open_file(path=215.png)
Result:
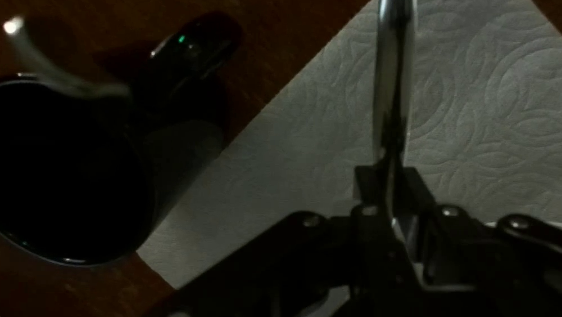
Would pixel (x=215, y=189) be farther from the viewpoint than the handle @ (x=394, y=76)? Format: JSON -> {"value": true}
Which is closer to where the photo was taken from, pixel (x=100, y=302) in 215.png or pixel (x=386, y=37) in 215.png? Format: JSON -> {"value": "pixel (x=386, y=37) in 215.png"}
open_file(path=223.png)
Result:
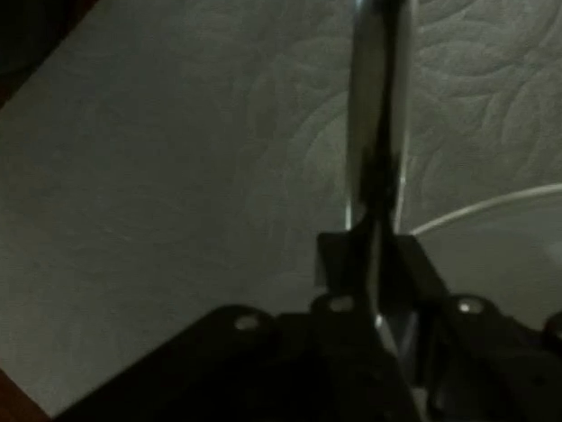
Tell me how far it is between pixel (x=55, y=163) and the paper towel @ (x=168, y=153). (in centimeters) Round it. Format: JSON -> {"value_cm": 4}
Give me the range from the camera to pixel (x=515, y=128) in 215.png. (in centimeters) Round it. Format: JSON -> {"value_cm": 21}
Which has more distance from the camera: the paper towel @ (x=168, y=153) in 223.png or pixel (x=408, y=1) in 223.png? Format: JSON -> {"value": "paper towel @ (x=168, y=153) in 223.png"}
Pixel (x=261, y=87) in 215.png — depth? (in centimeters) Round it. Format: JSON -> {"value_cm": 24}
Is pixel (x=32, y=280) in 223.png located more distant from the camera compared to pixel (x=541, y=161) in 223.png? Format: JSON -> {"value": true}
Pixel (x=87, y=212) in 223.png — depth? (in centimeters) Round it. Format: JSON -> {"value_cm": 22}
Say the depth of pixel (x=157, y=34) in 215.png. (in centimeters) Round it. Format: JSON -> {"value_cm": 24}
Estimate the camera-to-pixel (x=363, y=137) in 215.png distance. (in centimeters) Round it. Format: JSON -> {"value_cm": 23}
